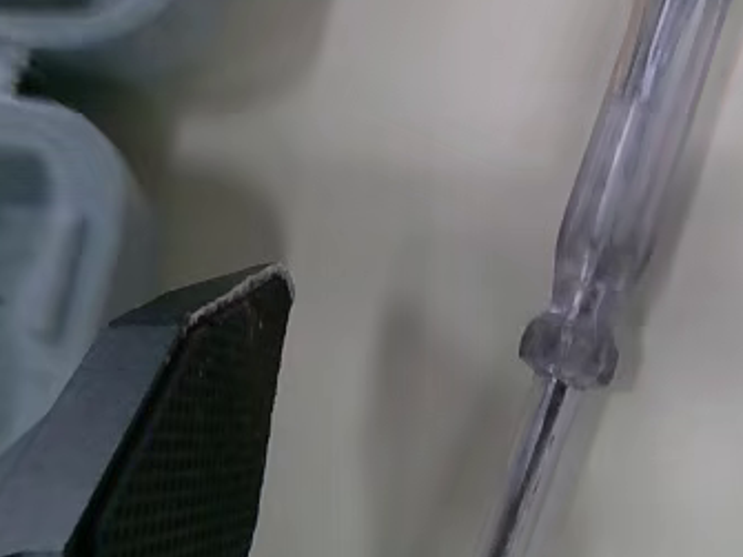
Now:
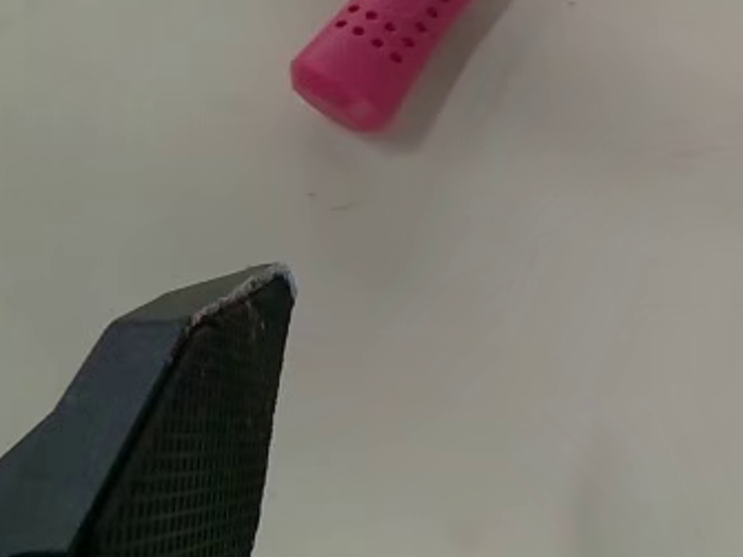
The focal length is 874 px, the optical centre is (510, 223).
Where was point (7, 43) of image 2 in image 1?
out of view
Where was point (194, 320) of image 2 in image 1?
on the gripper
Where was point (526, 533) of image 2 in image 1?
out of view
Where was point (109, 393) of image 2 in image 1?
on the gripper
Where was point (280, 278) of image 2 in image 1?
on the gripper
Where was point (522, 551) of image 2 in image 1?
out of view
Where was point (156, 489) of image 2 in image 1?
on the gripper
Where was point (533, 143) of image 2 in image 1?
out of view
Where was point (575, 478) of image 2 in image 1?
out of view
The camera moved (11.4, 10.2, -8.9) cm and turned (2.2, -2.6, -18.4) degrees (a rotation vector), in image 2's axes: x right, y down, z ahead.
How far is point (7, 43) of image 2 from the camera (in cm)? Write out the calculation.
In image 1: out of view, so can't triangulate
Estimated depth ~ 19.0 cm
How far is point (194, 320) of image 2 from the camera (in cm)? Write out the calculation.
In image 1: it moves with the camera, so can't triangulate
Estimated depth ~ 7.5 cm
